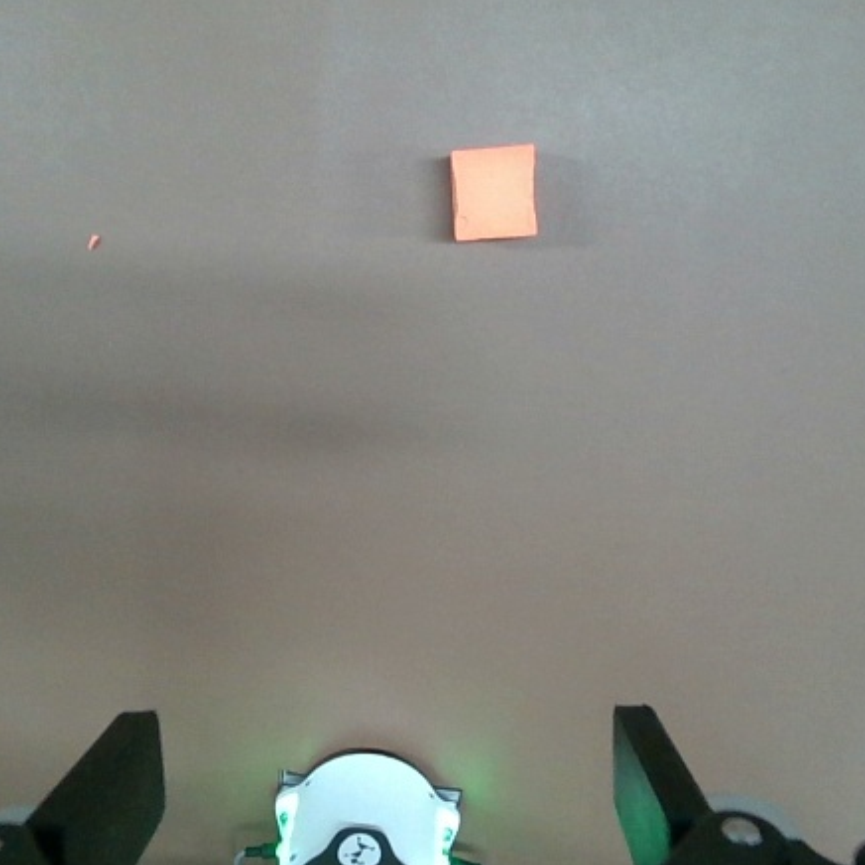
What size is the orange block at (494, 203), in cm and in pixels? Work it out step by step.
Actual size ≈ 6.3 cm
Opposite edges: (492, 147), (496, 238)
Apparent size = √((496 - 492)² + (238 - 147)²) = 91 px
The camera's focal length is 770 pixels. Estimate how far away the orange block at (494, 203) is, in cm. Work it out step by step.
Distance from the camera = focal length × actual size / apparent size = 770 × 6.3 / 91 = 53.3 cm
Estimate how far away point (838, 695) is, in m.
0.744
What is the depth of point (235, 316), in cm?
64.2
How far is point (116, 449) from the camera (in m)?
0.685
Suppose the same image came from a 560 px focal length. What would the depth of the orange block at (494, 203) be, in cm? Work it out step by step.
Distance from the camera = focal length × actual size / apparent size = 560 × 6.3 / 91 = 38.8 cm
